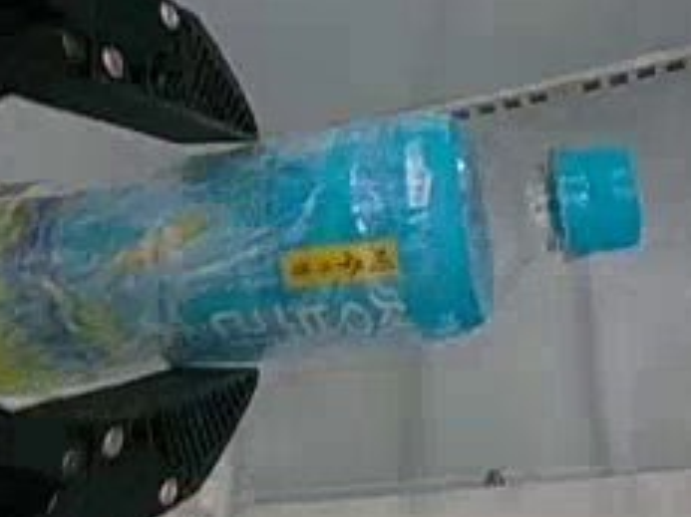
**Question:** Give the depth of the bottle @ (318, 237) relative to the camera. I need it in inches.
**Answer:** Estimated at 6.2 in.

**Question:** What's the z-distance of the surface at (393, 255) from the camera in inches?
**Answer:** About 6.0 in from the camera.

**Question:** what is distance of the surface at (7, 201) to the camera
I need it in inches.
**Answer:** The camera is 8.0 in from the surface at (7, 201).

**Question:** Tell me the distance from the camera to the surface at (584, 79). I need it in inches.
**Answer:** Close to 12.2 in.

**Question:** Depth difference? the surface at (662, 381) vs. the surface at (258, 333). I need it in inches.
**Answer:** Around 4.5 in deeper.

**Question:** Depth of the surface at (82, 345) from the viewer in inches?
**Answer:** Roughly 7.4 in from the viewpoint.

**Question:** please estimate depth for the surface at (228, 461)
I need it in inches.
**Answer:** 13.4 in from the camera.

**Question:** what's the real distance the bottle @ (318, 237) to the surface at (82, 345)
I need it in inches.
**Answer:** Estimated: 3.0 in.

